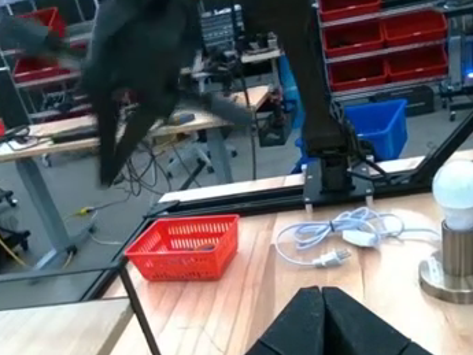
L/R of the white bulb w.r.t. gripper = Right
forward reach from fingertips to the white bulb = 370 millimeters
